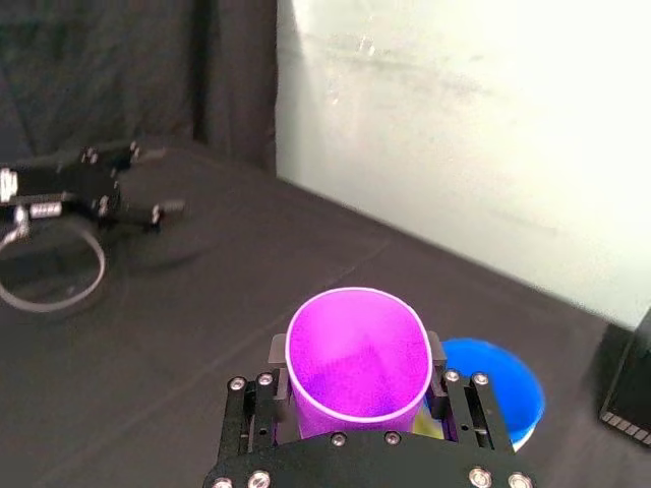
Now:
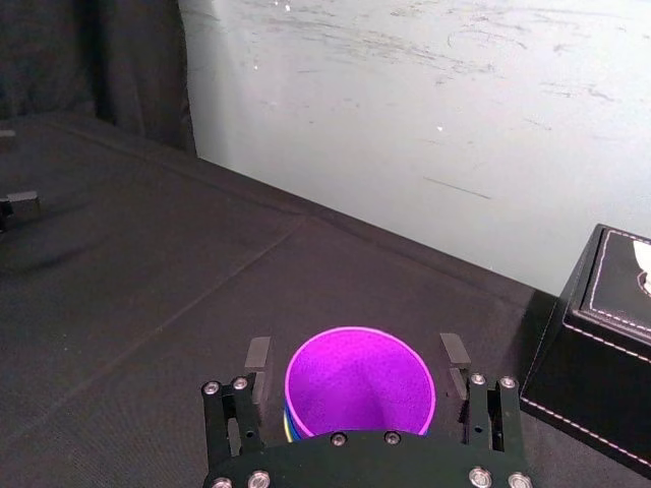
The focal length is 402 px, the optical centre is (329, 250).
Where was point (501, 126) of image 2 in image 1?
[574, 166]
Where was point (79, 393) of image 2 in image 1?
[213, 373]
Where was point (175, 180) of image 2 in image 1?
[269, 199]
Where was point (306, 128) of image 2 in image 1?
[379, 158]
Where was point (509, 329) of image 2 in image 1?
[586, 356]
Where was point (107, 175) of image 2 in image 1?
[211, 191]
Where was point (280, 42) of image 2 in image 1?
[361, 79]
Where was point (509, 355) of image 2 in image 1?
[587, 378]
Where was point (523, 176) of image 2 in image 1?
[594, 214]
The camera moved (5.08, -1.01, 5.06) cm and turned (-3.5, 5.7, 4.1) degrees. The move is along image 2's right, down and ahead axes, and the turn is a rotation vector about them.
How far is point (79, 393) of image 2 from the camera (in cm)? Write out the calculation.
Same point in image 1: (213, 373)
Lens distortion: small
Corrected for the turn = (213, 373) rotated by (3.5, -5.7, -4.1) degrees = (179, 360)
Parallax in x = 179 - 79 = 100 px
Pixels from centre = 179 - 329 = -150 px
Depth = (focal length · move right - pixels from centre · move ahead) / parallax = (402 · 5.08 - (-150) · 5.06) / 100 = (2042.16 - (-759)) / 100 = 2801.16 / 100 = 28.0 cm
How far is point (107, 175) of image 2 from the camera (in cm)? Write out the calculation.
Same point in image 1: (211, 191)
Lens distortion: small
Corrected for the turn = (211, 191) rotated by (3.5, -5.7, -4.1) degrees = (160, 174)
Parallax in x = 160 - 107 = 53 px
Pixels from centre = 160 - 329 = -169 px
Depth = (focal length · move right - pixels from centre · move ahead) / parallax = (402 · 5.08 - (-169) · 5.06) / 53 = (2042.16 - (-855.14)) / 53 = 2897.3 / 53 = 54.7 cm
